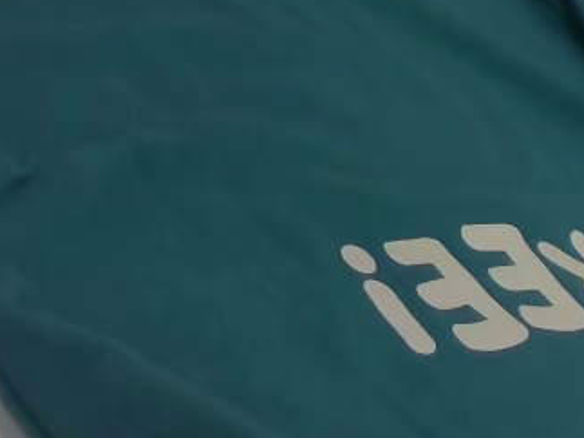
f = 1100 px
[request] From the camera, how far is point column 499, row 341, in inches?
[reply] 14.3 in
[request] Checking: how far is point column 371, row 301 from my camera right now, in inches?
[reply] 13.8 in
[request] How far are point column 210, row 234 and point column 174, row 348 from each other, in inches?
[reply] 2.2 in
